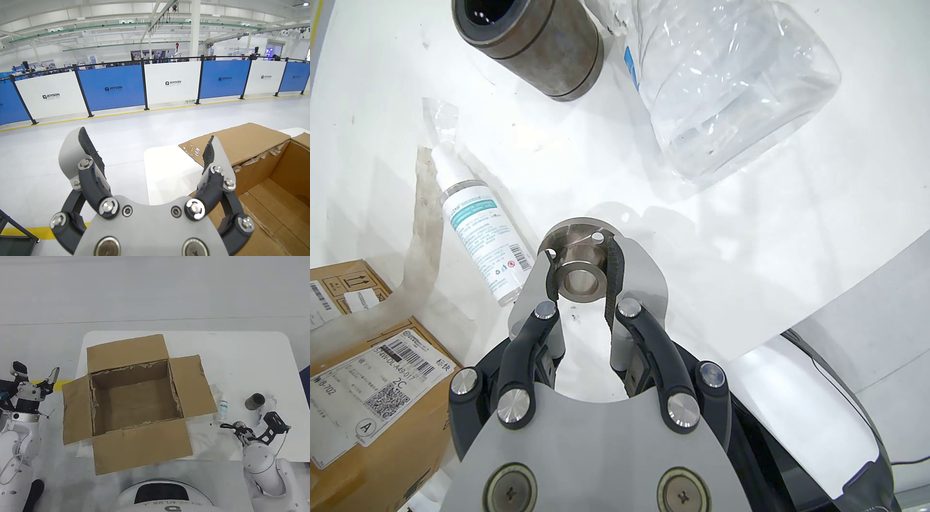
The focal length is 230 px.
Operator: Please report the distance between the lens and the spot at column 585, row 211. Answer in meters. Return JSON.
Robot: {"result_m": 0.458}
